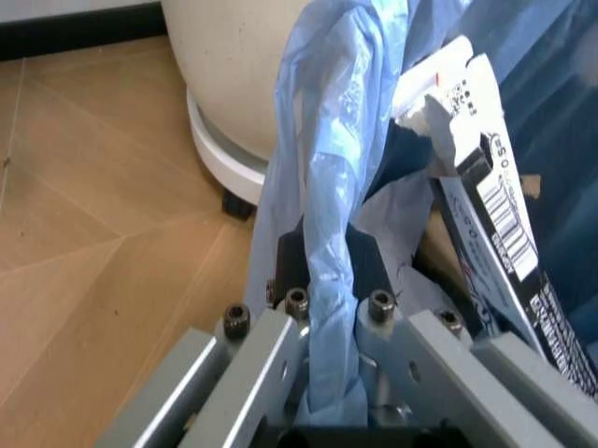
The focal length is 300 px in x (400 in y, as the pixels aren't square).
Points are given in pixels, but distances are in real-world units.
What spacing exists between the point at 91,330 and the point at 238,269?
0.24 metres

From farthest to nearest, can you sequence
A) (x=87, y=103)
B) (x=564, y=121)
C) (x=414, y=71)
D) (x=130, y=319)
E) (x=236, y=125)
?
(x=87, y=103) → (x=130, y=319) → (x=236, y=125) → (x=564, y=121) → (x=414, y=71)

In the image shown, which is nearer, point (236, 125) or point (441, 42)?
point (441, 42)

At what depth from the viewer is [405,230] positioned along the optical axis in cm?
20.6

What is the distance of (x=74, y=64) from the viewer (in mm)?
738

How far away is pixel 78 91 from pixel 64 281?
38.6cm

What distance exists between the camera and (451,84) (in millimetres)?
135

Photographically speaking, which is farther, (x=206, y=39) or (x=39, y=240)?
(x=39, y=240)

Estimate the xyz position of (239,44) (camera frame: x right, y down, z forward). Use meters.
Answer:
(-0.057, -0.136, 0.301)

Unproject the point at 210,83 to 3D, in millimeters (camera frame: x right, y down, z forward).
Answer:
(-100, -125, 354)

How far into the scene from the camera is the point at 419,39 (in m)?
0.14

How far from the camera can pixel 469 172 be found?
0.13 metres

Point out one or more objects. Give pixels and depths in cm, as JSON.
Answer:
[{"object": "carton", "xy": [495, 202], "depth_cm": 13.8}]

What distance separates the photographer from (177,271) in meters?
0.53

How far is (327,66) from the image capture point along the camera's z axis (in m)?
0.10

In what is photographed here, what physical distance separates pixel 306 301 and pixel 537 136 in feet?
0.61

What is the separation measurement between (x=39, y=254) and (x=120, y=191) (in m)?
0.15

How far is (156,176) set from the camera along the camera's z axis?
0.61 m
